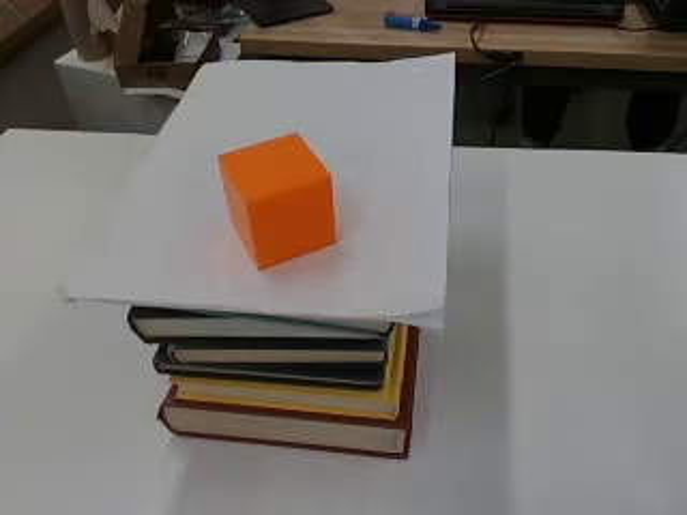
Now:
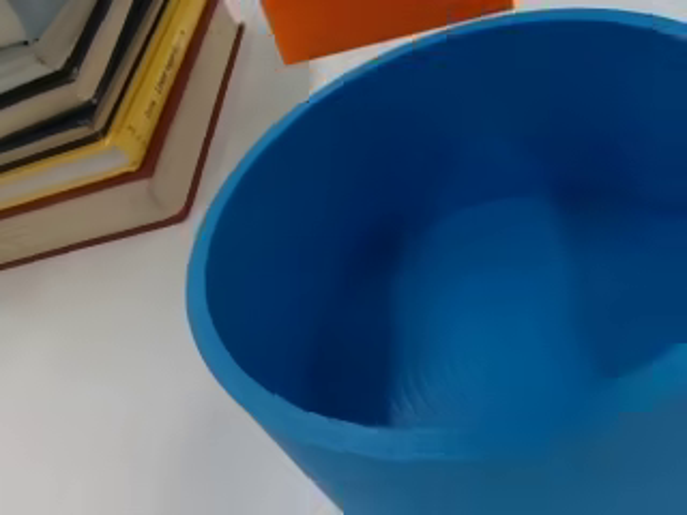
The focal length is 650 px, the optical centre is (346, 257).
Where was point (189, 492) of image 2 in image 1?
out of view
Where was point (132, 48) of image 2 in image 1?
hidden
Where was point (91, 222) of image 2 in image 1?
[328, 434]
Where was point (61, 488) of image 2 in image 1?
out of view
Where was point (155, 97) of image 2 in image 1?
[408, 341]
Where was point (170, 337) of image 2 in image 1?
out of view
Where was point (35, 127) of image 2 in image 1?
[331, 365]
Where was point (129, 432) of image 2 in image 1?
out of view
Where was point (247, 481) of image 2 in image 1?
out of view
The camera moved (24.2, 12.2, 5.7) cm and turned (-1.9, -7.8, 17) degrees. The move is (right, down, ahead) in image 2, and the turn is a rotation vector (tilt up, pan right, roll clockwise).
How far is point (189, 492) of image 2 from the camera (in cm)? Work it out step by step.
Same point in image 1: out of view, so can't triangulate
Depth ≈ 27.0 cm
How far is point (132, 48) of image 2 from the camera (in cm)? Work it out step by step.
Same point in image 1: hidden, so can't triangulate
Depth ≈ 41.3 cm
